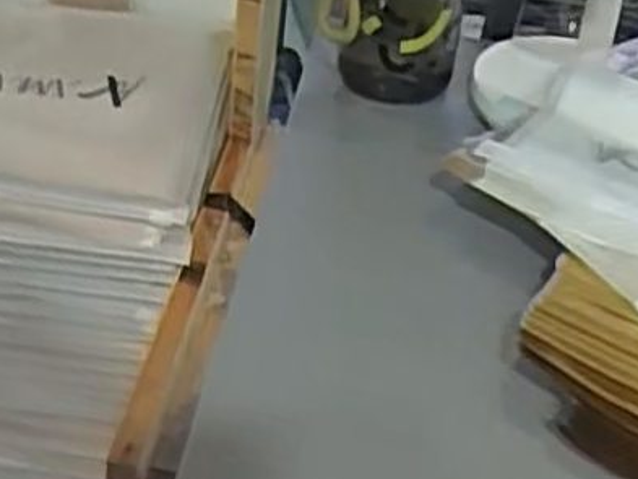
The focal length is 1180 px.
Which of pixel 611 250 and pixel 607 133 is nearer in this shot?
pixel 611 250

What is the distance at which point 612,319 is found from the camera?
0.598 meters

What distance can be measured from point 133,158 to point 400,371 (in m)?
0.189

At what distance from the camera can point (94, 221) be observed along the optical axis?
64.9cm

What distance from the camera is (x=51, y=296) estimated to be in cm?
68.6

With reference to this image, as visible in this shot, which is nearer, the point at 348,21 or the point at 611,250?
the point at 611,250

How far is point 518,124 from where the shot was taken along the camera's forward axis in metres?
0.745

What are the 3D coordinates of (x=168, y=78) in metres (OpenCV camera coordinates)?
(-0.089, -0.095, 0.696)

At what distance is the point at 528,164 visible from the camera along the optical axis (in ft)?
2.262

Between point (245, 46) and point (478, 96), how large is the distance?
168 millimetres

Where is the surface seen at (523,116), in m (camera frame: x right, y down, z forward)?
(0.133, -0.080, 0.753)

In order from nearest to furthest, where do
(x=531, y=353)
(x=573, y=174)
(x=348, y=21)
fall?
(x=531, y=353) < (x=573, y=174) < (x=348, y=21)

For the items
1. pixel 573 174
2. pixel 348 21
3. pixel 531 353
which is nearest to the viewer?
pixel 531 353

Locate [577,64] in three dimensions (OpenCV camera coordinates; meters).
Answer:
(0.174, -0.117, 0.774)

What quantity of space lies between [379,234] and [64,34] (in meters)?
0.229

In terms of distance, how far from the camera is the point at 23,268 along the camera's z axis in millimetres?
674

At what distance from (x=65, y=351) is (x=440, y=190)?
0.793 feet

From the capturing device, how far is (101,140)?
668mm

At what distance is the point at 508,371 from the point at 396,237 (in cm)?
13.9

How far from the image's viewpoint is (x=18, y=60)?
706mm

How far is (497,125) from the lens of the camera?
0.759m

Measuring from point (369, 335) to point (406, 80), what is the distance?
208 millimetres
